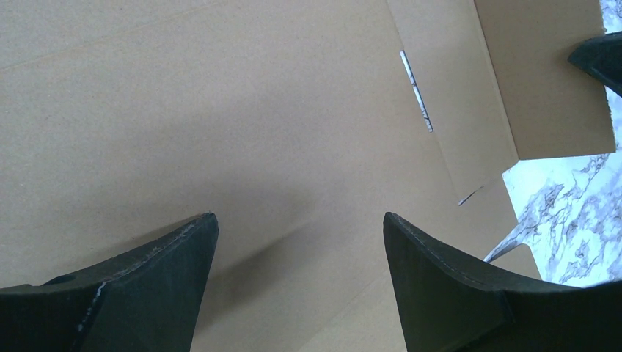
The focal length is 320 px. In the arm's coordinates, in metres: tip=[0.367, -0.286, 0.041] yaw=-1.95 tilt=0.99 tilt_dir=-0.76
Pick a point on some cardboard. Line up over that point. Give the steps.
Cardboard: pixel (229, 108)
Spot straight below the gripper: (277, 215)
Gap right in the picture ≈ -0.027 m
Gap up in the picture ≈ 0.054 m
Picture right, in the arm's axes = (cos(yaw), sin(yaw)) = (cos(-1.95), sin(-1.95)) = (-0.370, -0.929)
Picture up, in the arm's axes = (-sin(yaw), cos(yaw)) = (0.929, -0.370)
Move = gap right × picture right + gap up × picture up = -0.027 × (-0.370, -0.929) + 0.054 × (0.929, -0.370) = (0.060, 0.005) m
Target = tip + move = (0.367, -0.286) + (0.060, 0.005) = (0.427, -0.281) m
Length of the move = √(0.060² + 0.005²) = 0.060 m
Lined up already (within 0.02 m)? 0.060 ≥ 0.02, so no
